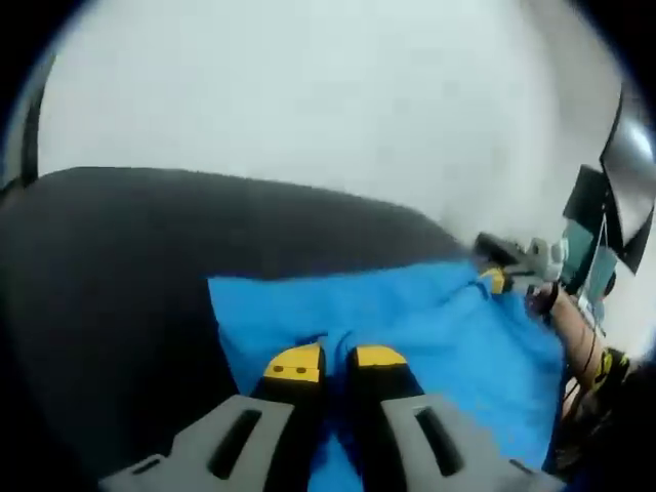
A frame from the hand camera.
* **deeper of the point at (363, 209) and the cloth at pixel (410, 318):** point at (363, 209)
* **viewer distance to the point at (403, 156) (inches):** 22.5
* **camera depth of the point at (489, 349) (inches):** 7.3
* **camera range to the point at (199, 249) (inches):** 7.3
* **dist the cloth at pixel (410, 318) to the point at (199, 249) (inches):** 8.4
